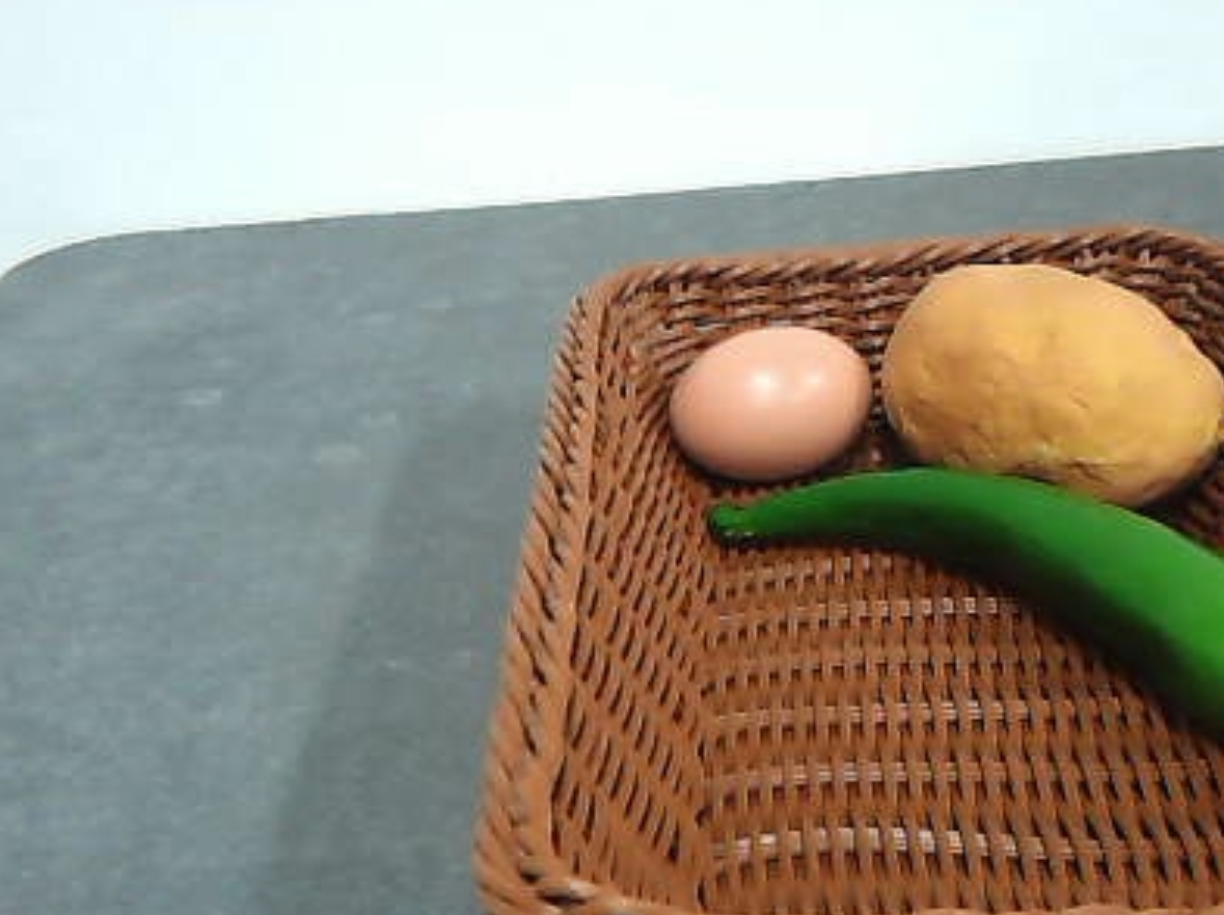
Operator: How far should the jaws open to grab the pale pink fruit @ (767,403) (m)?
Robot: 0.056 meters.
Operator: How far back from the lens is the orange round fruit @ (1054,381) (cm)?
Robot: 35.4 centimeters.
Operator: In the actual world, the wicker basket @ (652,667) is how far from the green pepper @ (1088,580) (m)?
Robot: 0.100 meters.
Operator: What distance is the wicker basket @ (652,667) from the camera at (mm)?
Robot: 311 millimeters.
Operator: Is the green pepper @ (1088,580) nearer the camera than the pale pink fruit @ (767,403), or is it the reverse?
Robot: The green pepper.
